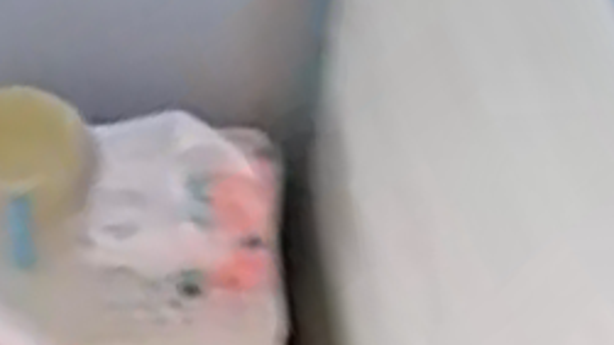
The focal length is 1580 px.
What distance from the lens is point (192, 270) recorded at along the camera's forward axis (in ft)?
3.70

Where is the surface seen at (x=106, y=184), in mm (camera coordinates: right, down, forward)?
(-141, 9, 1108)

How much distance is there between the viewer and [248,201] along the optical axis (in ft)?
3.63

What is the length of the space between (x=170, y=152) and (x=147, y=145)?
0.64 inches

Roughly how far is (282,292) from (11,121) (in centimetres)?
23.7

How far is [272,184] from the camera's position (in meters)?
1.12

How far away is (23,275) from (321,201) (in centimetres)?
22.2

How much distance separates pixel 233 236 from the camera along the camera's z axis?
1114 millimetres

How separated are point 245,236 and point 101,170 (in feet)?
0.37

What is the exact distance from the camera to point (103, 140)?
1.10m

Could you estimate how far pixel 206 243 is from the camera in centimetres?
112.1

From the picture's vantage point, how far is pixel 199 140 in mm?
1101

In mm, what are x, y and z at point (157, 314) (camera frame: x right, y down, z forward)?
(-107, 101, 1134)

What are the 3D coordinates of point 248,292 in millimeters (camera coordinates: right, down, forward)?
(-42, 85, 1133)

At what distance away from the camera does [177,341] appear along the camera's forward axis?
1134mm

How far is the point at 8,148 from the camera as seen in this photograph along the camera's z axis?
1152 millimetres

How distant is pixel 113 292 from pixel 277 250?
0.397 ft

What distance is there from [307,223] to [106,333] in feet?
0.54
